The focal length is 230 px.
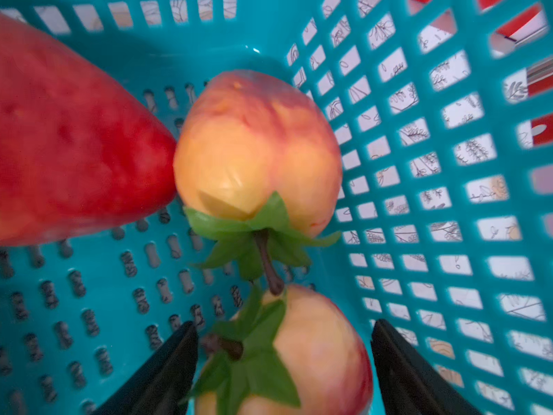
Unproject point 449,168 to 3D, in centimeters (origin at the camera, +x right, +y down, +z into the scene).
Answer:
(5.0, -1.1, 6.5)

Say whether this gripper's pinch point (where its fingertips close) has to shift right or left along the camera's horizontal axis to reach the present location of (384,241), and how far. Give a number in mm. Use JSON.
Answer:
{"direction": "right", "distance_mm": 41}

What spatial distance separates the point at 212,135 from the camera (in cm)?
6.6

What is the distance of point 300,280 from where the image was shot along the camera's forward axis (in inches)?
4.60

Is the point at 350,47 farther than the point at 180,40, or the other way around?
the point at 180,40

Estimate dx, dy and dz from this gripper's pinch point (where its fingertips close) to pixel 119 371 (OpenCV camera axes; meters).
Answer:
(-0.064, 0.012, 0.000)

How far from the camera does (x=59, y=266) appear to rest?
9.2cm

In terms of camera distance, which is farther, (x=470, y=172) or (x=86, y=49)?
(x=86, y=49)

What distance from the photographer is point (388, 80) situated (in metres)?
0.073

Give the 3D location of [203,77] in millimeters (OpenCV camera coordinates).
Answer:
(-34, -58, 110)

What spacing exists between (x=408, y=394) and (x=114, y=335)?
0.350 feet

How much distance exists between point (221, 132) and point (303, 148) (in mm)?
24

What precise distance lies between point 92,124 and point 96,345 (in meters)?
0.078

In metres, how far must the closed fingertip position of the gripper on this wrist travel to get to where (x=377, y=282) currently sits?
0.046

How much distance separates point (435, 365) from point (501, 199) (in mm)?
68

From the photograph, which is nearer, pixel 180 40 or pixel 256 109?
pixel 256 109

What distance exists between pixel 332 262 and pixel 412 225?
48mm

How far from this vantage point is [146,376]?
0.226 ft

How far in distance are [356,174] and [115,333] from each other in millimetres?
113

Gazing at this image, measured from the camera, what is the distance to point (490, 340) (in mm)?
70

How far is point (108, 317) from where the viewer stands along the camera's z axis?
9.5 cm

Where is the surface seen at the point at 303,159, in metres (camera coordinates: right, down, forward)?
(0.008, -0.014, 0.069)

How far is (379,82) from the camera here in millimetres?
75

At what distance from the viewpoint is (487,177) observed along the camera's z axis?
0.192ft
